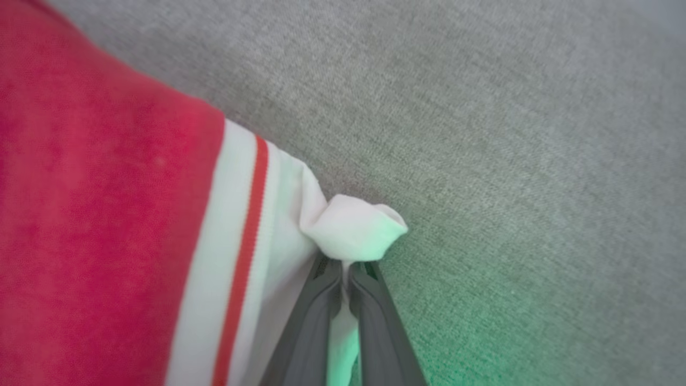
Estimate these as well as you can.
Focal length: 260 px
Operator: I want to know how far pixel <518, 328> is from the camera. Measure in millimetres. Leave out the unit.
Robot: 81
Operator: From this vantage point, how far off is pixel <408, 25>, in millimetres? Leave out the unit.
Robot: 88
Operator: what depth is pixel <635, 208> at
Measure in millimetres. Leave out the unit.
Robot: 90
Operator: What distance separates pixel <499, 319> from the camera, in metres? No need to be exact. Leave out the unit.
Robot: 0.08
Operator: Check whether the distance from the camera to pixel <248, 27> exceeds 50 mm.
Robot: yep
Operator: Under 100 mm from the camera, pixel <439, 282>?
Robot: yep
